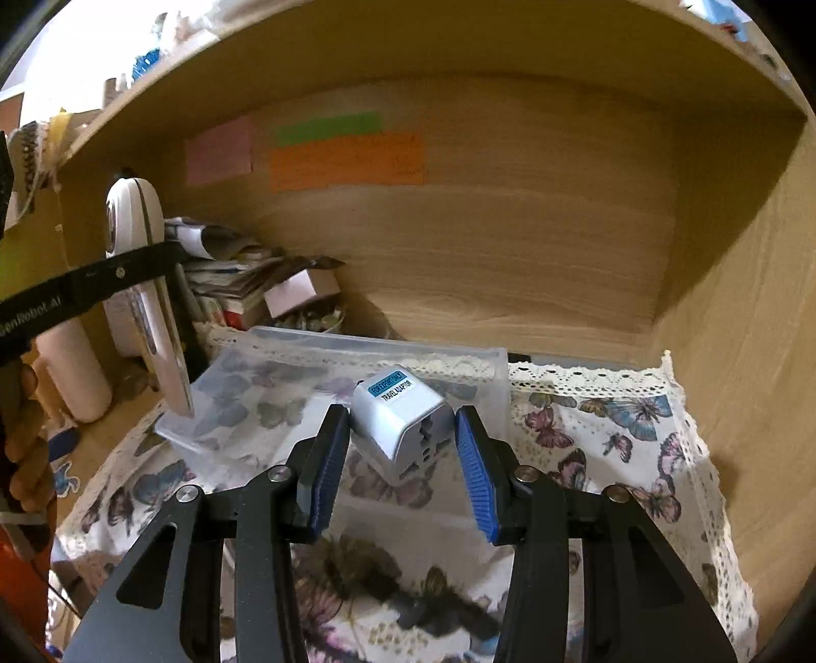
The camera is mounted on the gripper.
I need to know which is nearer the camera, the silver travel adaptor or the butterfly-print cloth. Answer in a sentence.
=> Pretty sure it's the silver travel adaptor.
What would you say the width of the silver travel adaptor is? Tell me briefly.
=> About 3.7cm across.
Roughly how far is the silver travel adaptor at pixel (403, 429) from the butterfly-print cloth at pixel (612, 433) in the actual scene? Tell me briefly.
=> Somewhere around 26.8cm.
